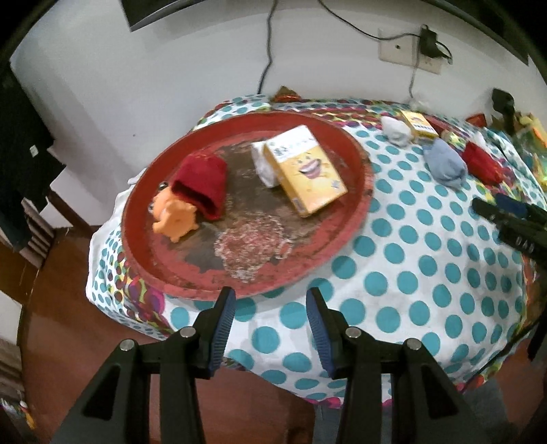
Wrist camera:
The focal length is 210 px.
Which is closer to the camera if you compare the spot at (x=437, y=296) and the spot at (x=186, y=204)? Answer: Between the spot at (x=186, y=204) and the spot at (x=437, y=296), the nearer to the camera turns out to be the spot at (x=437, y=296).
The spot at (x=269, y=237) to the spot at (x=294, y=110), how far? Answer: The spot at (x=269, y=237) and the spot at (x=294, y=110) sit about 31.4 cm from each other.
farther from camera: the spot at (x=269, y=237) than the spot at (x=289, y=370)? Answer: Yes.
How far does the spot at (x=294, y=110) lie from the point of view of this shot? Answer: Measured from the camera, the spot at (x=294, y=110) is 38.0 cm away.
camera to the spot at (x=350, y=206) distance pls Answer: From where the picture was taken, the spot at (x=350, y=206) is about 21.9 cm away.
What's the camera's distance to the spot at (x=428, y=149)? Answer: From the lens, the spot at (x=428, y=149) is about 25.1 cm away.
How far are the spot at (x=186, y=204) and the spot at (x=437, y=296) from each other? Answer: The spot at (x=186, y=204) and the spot at (x=437, y=296) sit about 28.0 cm from each other.
